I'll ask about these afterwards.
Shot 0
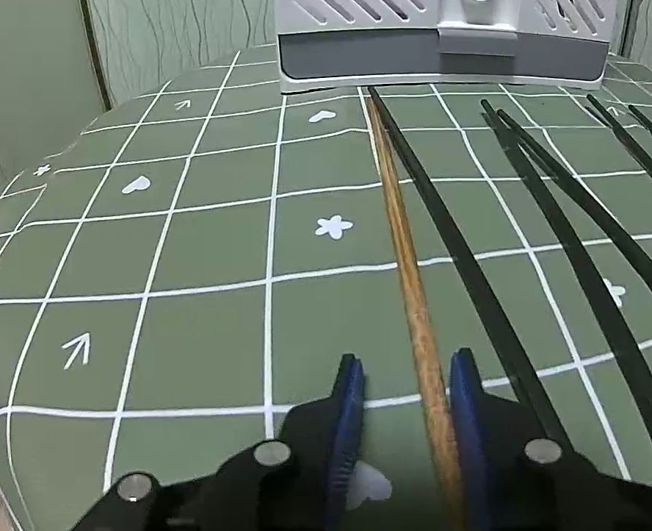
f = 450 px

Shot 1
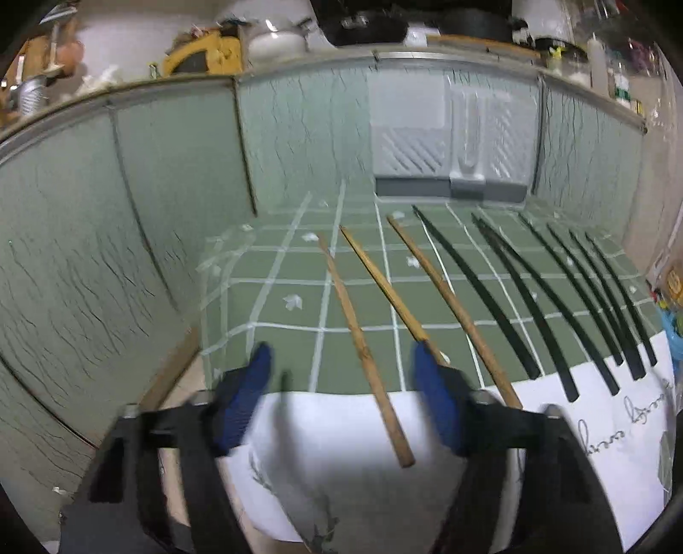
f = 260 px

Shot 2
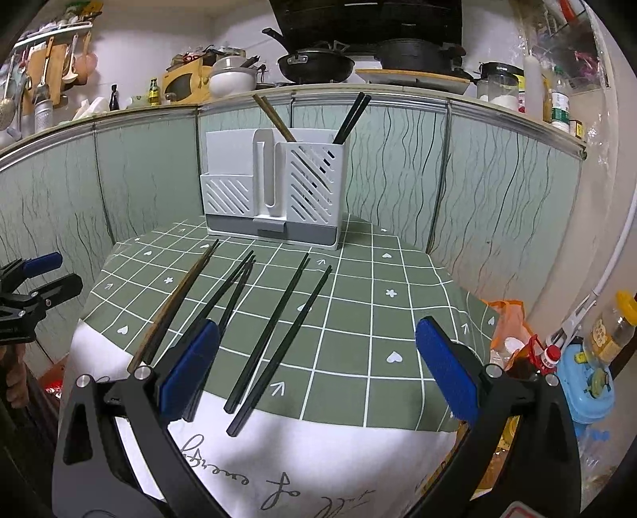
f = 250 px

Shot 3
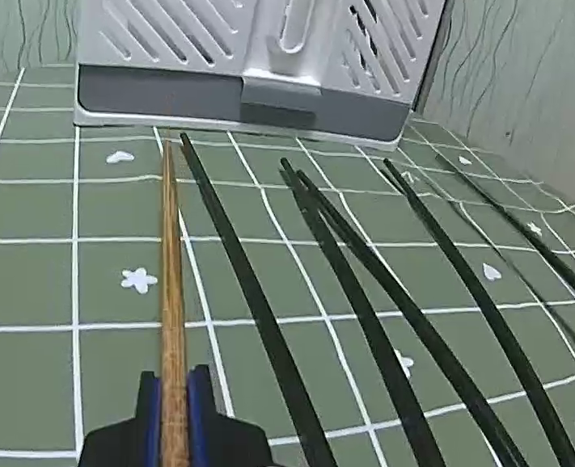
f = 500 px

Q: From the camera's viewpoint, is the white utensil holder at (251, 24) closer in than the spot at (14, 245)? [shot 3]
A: no
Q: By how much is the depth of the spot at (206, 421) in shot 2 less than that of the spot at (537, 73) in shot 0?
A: 13.0 cm
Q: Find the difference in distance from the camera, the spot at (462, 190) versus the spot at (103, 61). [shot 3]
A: 9.5 cm
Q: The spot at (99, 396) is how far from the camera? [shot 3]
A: 14.1 cm
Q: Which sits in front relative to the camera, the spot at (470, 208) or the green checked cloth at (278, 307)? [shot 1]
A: the green checked cloth at (278, 307)
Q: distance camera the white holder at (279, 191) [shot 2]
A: 36.4 cm
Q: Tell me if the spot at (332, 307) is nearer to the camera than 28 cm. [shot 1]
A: yes
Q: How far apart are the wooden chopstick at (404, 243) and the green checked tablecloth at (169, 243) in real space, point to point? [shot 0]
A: 9.6 cm
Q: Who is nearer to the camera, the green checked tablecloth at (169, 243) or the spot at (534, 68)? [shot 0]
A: the green checked tablecloth at (169, 243)
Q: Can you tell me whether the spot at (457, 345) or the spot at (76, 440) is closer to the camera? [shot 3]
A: the spot at (76, 440)
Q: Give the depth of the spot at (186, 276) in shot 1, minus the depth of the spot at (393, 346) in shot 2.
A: 41.3 cm
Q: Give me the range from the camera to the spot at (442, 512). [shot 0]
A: 9.8 cm
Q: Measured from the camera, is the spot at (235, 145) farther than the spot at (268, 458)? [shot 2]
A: yes
